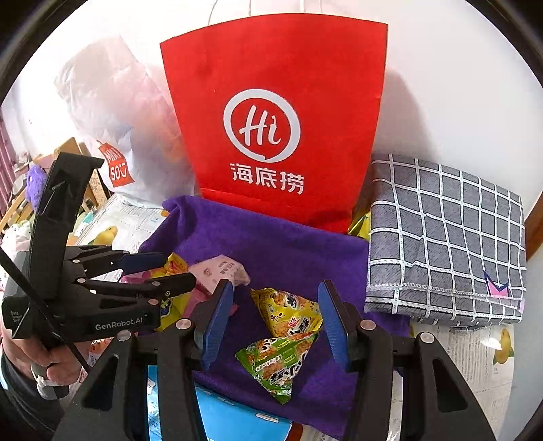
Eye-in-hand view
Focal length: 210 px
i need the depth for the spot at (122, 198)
Approximately 14 in.
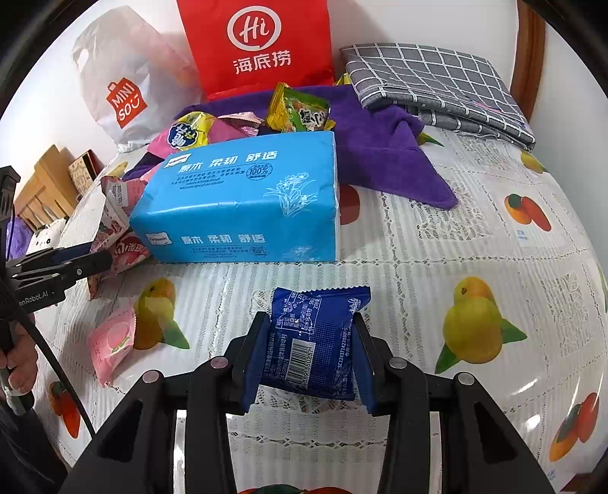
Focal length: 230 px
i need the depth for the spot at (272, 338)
Approximately 4 in.
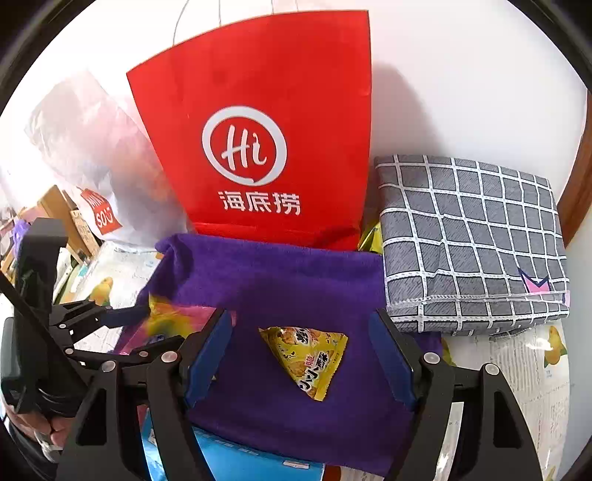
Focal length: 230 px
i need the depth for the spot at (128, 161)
Approximately 9 in.
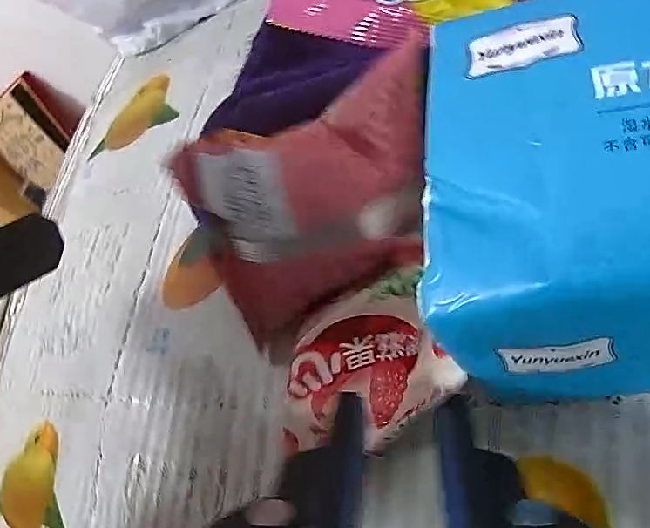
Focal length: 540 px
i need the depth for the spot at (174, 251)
Approximately 10 in.
